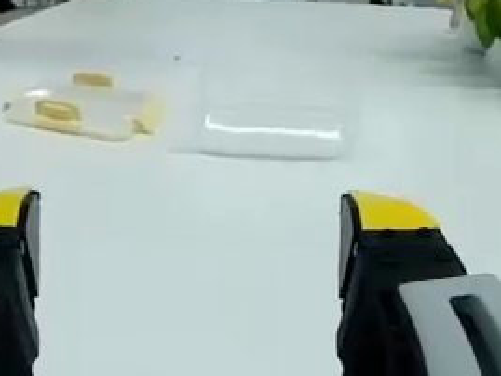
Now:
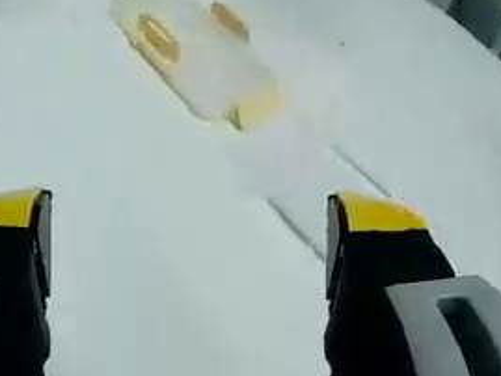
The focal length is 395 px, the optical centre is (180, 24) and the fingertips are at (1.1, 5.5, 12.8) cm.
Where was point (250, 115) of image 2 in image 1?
[150, 122]
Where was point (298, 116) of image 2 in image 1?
[182, 105]
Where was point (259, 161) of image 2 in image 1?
[176, 140]
